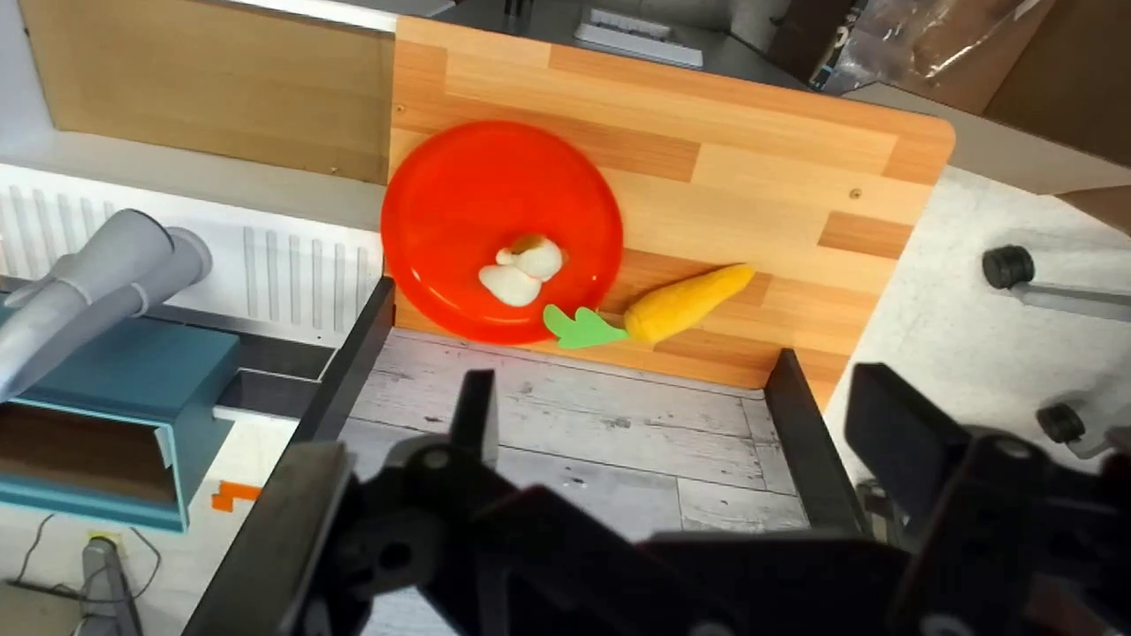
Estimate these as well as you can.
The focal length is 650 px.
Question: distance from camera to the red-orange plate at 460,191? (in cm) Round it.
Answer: 49

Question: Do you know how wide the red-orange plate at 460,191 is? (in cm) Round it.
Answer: 19

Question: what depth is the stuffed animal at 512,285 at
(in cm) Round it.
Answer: 49

